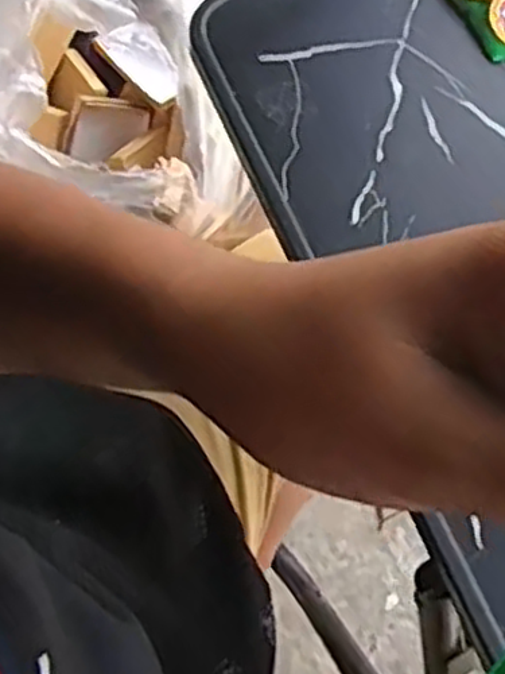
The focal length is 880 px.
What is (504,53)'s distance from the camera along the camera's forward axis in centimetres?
41.9

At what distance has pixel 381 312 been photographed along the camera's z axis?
17.2cm

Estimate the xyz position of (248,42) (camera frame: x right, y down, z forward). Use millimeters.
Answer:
(-2, -147, 425)

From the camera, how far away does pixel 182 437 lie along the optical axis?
1.575 feet

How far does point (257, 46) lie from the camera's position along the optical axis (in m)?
0.425

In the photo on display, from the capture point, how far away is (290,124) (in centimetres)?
40.7

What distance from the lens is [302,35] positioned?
42.6cm

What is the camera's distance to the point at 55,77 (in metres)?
0.639

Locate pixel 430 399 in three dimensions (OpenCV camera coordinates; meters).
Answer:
(0.033, 0.011, 0.165)

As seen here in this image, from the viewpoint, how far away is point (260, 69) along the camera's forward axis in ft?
1.380

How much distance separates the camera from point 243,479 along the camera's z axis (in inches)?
24.25

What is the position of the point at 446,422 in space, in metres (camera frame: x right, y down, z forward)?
(0.035, 0.015, 0.164)
